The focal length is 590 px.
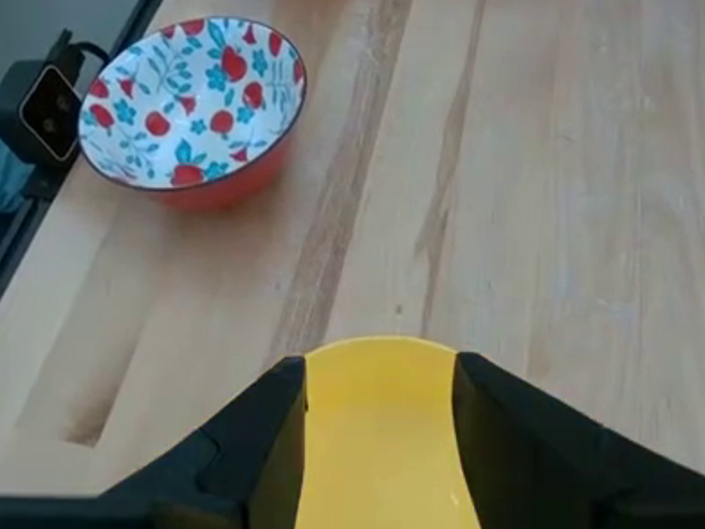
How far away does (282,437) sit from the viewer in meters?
0.073

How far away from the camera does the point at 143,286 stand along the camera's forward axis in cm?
30.5

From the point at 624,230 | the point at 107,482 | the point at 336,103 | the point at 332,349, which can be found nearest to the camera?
the point at 332,349

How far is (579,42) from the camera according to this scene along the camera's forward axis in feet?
1.173

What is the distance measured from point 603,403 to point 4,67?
2159 mm

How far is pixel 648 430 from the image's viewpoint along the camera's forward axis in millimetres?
245

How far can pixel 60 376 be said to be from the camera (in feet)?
0.930

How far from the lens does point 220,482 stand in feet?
0.193

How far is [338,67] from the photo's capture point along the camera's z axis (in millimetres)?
370

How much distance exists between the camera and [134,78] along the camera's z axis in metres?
0.322

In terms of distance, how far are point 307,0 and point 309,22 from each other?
0.023 meters

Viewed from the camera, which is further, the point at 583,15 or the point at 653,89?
the point at 583,15

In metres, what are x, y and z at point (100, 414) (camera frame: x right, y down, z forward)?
(-0.122, 0.072, 0.271)

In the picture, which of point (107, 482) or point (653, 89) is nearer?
point (107, 482)

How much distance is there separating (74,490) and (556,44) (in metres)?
0.357

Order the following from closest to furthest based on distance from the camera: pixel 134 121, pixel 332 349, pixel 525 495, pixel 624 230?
pixel 525 495 < pixel 332 349 < pixel 624 230 < pixel 134 121

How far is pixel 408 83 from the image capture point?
356 millimetres

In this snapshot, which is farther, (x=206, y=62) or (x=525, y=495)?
(x=206, y=62)

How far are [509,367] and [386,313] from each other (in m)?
0.061

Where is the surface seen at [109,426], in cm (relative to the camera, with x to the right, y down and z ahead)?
(-11.6, 7.7, 26.8)

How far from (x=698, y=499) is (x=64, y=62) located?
0.383m

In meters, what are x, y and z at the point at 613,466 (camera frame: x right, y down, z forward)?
(0.028, 0.022, 0.065)

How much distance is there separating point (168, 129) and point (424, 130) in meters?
0.149
